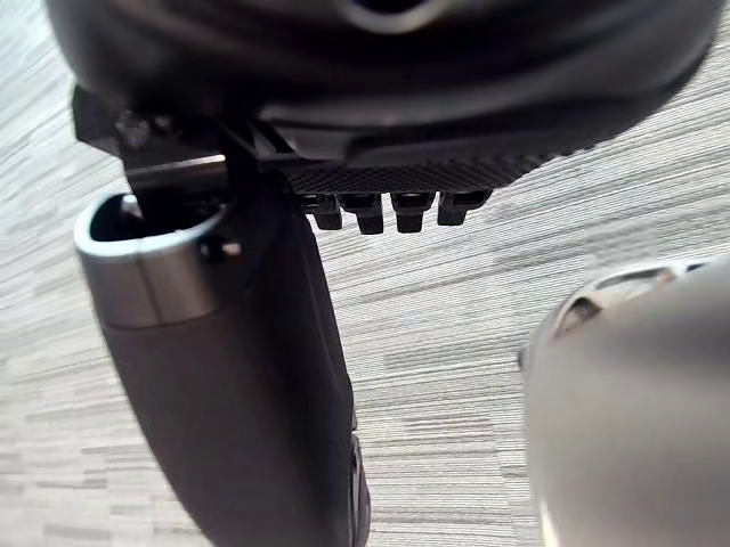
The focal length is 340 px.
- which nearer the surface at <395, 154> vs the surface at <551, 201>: the surface at <395, 154>
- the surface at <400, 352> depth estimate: 60.1 cm
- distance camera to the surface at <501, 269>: 55.3 cm
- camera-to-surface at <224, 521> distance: 6.3 cm
